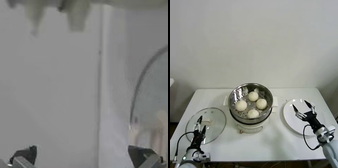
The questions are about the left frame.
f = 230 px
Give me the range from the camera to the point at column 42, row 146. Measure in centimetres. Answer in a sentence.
Seen from the camera, the point at column 42, row 146 lies at a depth of 65.9 centimetres.

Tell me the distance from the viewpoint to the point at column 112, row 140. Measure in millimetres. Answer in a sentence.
The point at column 112, row 140 has a depth from the camera of 559 millimetres.

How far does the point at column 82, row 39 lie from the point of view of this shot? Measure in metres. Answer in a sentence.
From the lens, the point at column 82, row 39 is about 0.644 metres away.

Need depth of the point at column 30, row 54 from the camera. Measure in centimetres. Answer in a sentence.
The point at column 30, row 54 is at a depth of 61.7 centimetres.

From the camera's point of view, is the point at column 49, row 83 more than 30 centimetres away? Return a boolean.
True

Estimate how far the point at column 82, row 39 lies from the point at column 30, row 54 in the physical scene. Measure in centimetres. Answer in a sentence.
The real-world distance between the point at column 30, row 54 and the point at column 82, row 39 is approximately 14.7 centimetres.

